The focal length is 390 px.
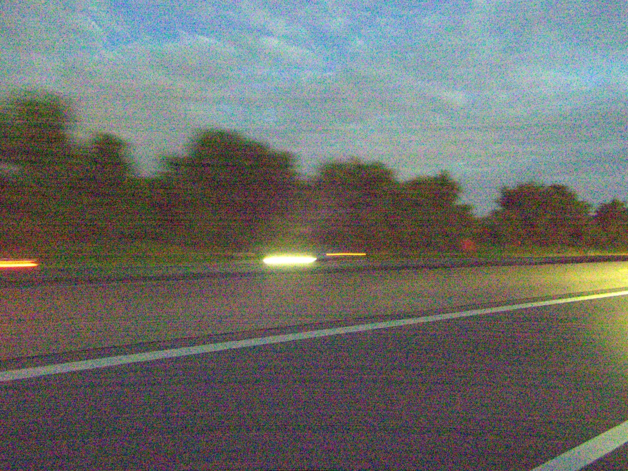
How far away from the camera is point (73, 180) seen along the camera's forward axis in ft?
85.5

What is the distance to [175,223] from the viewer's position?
29921mm

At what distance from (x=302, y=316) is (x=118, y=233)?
79.9 ft

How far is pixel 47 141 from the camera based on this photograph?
2544cm

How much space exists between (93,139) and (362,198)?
77.8ft

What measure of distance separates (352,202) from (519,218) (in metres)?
27.2

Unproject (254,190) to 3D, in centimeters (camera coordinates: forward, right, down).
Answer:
(3090, -478, -343)

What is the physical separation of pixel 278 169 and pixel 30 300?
28.1m

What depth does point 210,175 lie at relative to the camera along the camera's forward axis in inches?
1161

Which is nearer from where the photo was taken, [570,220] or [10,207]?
[10,207]

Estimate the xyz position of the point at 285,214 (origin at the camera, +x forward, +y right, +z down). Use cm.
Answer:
(3339, -247, -178)

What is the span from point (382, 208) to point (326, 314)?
32875mm

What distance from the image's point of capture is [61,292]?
15.4 feet

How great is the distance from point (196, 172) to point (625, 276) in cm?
2736

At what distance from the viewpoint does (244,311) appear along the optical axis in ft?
19.4

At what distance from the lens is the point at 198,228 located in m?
29.3

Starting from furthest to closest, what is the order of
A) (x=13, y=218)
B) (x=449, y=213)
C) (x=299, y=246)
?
(x=449, y=213)
(x=299, y=246)
(x=13, y=218)

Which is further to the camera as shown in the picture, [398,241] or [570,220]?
[570,220]

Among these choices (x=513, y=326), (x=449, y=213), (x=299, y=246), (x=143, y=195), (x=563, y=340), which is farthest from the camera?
(x=449, y=213)

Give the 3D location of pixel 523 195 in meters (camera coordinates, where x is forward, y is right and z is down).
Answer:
(52.95, 28.30, -5.16)

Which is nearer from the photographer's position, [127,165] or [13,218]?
[13,218]

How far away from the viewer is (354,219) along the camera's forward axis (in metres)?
36.9

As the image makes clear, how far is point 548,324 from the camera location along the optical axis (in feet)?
22.6
